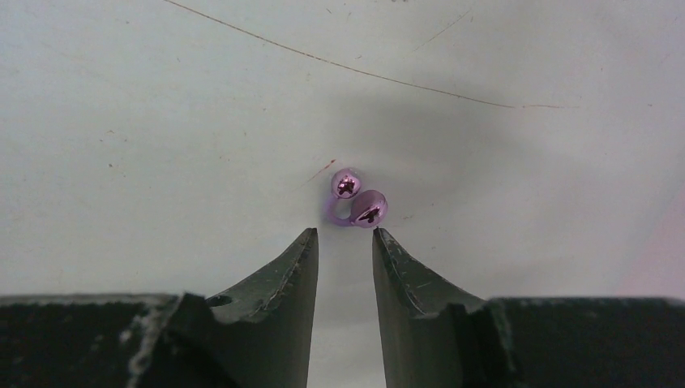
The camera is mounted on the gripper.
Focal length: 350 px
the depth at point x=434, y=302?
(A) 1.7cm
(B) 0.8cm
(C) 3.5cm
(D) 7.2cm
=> D
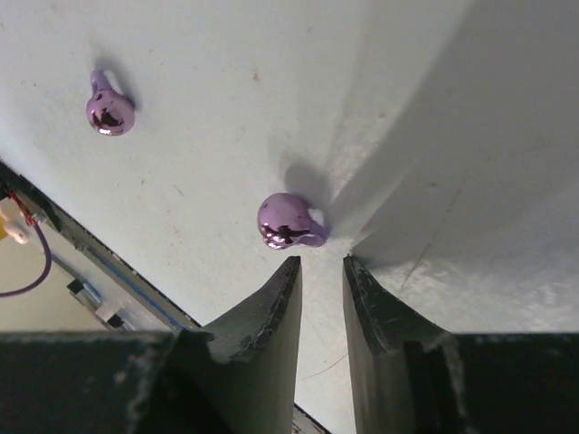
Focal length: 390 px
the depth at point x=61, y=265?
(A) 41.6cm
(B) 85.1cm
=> B
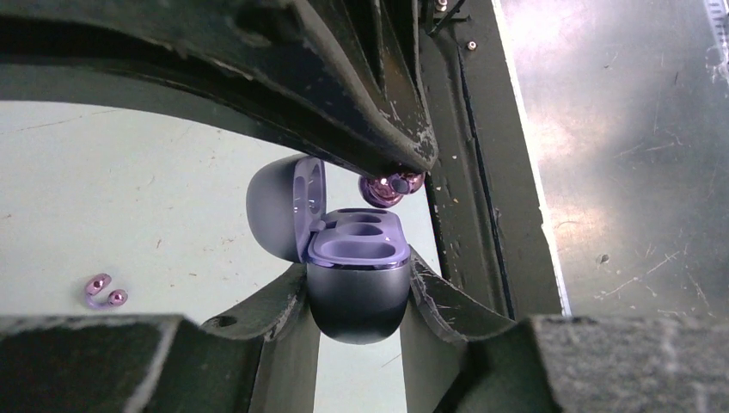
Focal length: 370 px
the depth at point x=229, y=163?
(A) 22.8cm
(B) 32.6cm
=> B
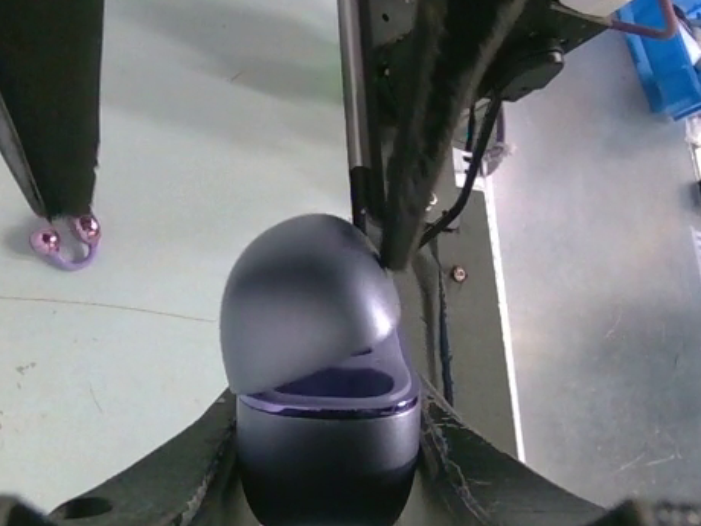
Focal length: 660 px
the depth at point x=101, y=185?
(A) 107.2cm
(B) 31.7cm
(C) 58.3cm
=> B
